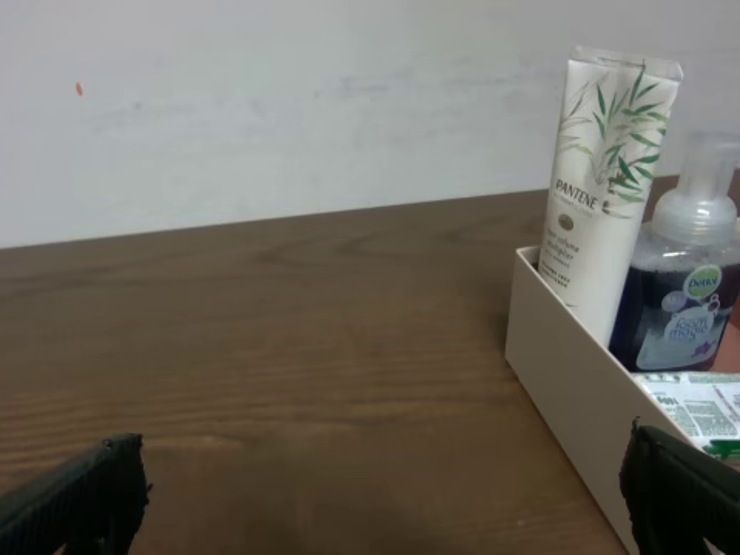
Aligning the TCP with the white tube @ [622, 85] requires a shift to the right.
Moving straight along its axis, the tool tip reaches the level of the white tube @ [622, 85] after 18 cm.
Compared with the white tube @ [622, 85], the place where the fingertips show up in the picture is lower.
